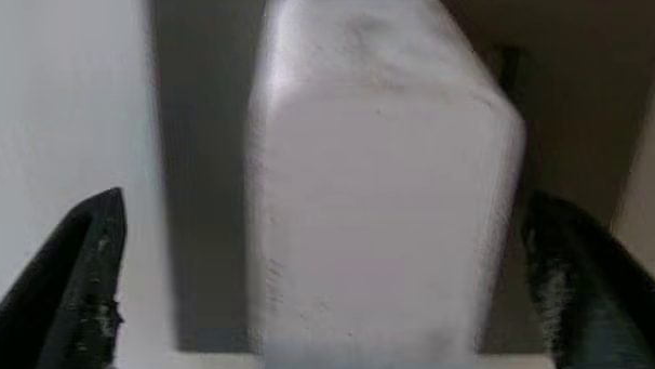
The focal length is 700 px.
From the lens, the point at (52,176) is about fourteen centimetres away.
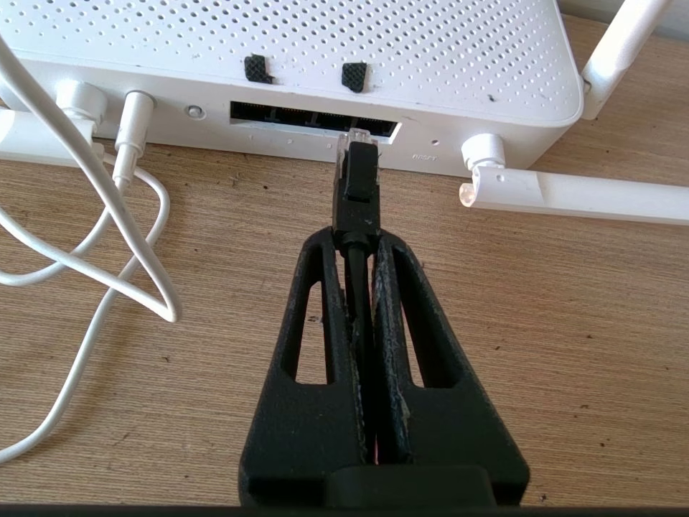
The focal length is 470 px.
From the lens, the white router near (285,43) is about fourteen centimetres away.
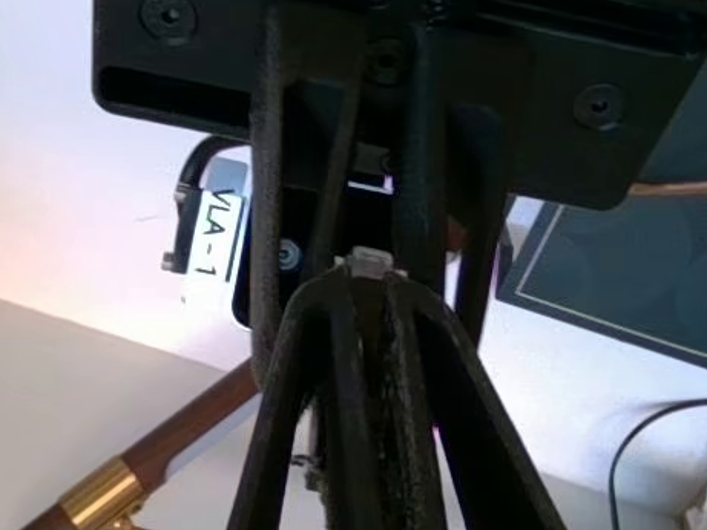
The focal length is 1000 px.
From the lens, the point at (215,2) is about nineteen centimetres away.
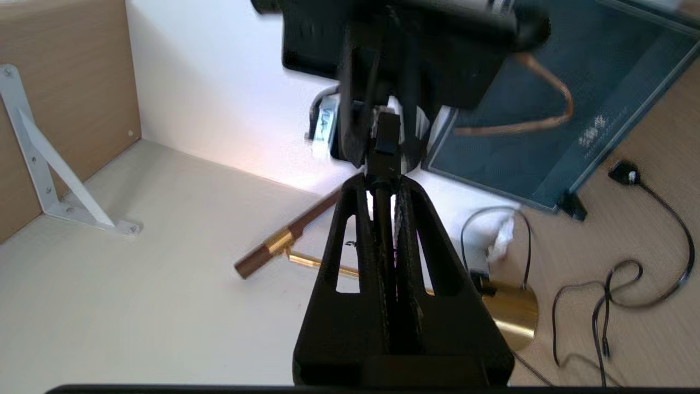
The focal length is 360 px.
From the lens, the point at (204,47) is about sixty-four centimetres away.
